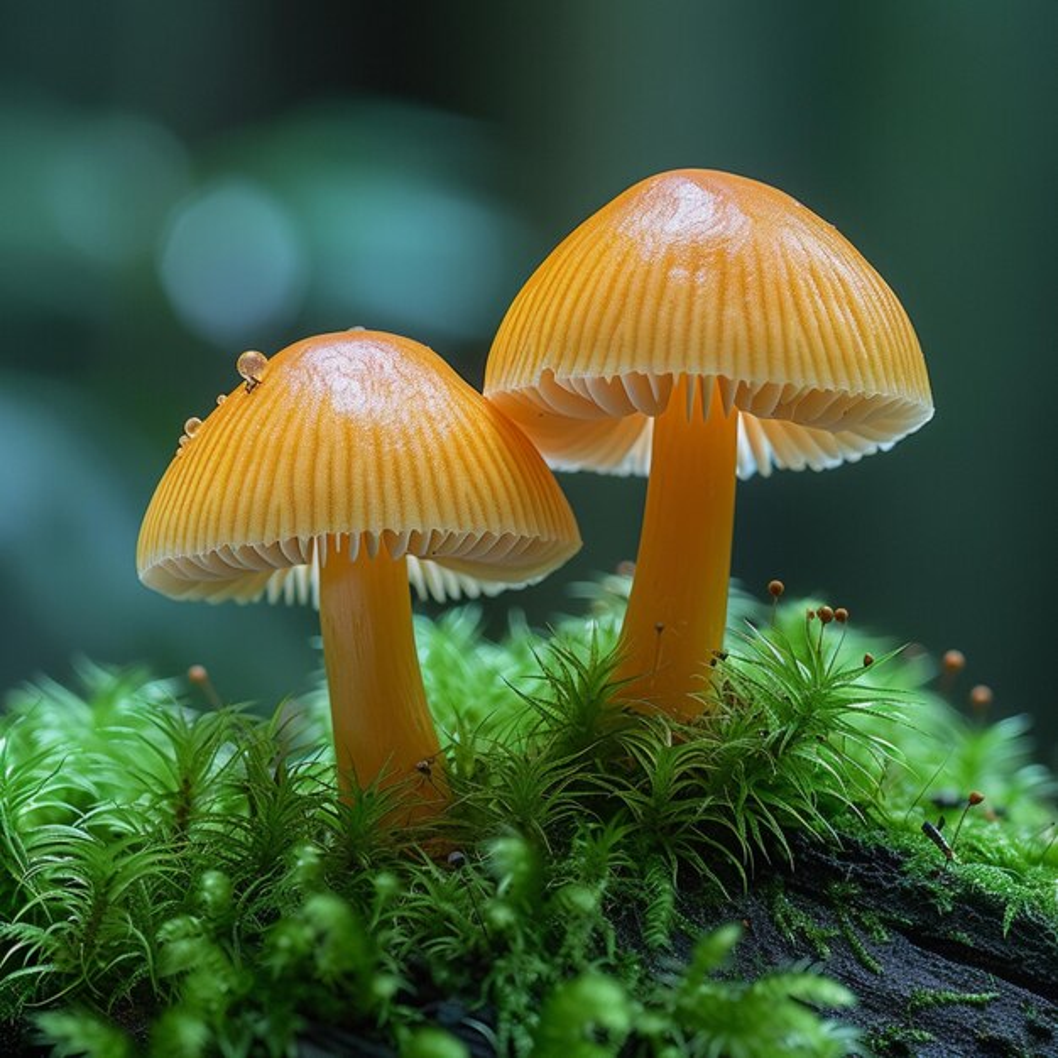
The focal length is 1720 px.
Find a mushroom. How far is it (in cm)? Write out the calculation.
Location: (703, 382)
Edges: (638, 697), (744, 179)
Size in the image = sqrt((744 - 638)^2 + (697 - 179)^2) = 529 px
Physical size: about 3.7 cm
Distance from the camera = focal length * physical size / size in the image = 1720 * 3.7 / 529 = 12.0 cm
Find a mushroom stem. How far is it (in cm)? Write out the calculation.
Location: (681, 555)
Edges: (661, 710), (695, 379)
Size in the image = sqrt((695 - 661)^2 + (710 - 379)^2) = 333 px
Physical size: about 2.5 cm
Distance from the camera = focal length * physical size / size in the image = 1720 * 2.5 / 333 = 12.9 cm
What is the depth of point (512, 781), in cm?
12.0
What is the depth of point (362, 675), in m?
0.128
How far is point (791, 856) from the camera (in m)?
0.120
